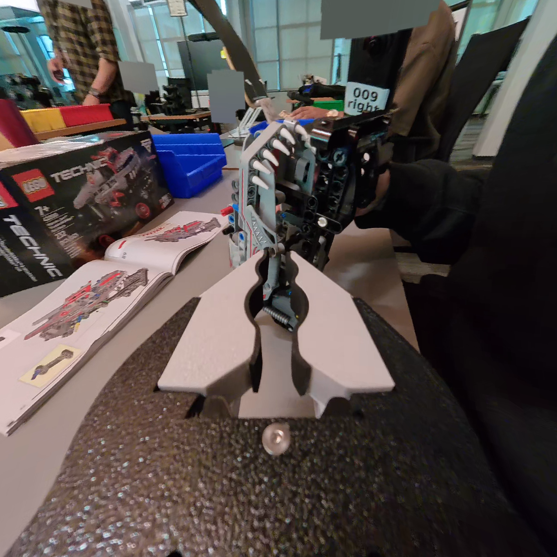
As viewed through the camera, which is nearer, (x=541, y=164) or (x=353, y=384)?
(x=353, y=384)

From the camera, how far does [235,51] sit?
1.030 meters

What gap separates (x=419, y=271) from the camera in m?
1.262

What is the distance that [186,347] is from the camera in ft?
0.246

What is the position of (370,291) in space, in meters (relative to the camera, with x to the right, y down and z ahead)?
(0.108, 0.016, 0.275)

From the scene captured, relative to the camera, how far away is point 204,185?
1.950ft

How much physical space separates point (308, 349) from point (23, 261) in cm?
39.6

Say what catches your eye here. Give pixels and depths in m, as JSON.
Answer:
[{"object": "black set box", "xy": [75, 193], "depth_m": 0.315}, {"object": "open instruction booklet", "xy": [90, 301], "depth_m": 0.275}, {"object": "white label", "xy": [365, 99], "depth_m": 0.225}]

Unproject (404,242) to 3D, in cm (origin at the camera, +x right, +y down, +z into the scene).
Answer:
(22.9, -6.5, 42.3)

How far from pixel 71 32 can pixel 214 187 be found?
200.3 centimetres

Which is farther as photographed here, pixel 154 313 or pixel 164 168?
pixel 164 168

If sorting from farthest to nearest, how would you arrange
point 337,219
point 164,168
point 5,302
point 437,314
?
point 164,168 → point 5,302 → point 437,314 → point 337,219

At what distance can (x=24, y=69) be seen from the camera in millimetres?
4425

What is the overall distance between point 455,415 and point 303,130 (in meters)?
0.151

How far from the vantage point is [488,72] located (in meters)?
0.850

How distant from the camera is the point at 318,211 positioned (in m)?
0.144

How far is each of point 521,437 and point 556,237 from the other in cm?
12.7

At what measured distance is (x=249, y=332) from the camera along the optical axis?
0.081m
